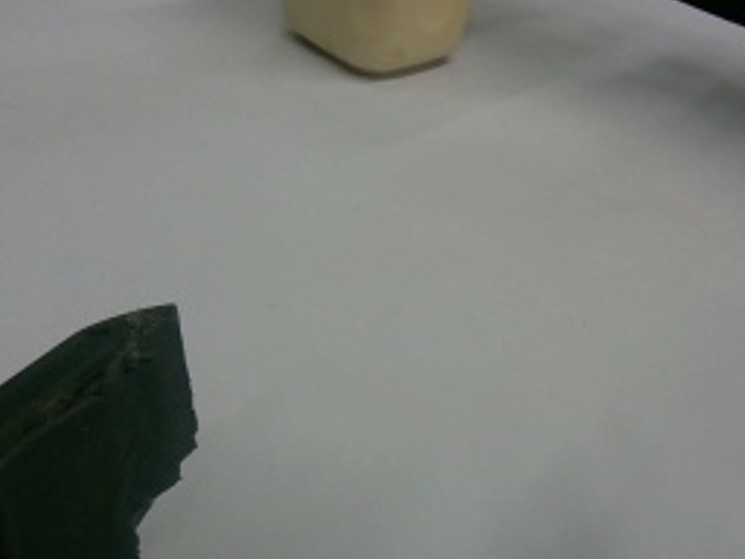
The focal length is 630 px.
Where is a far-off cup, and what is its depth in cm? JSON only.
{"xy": [382, 10], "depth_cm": 30.4}
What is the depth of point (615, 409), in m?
0.20
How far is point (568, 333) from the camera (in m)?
0.22
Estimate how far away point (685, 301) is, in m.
0.24
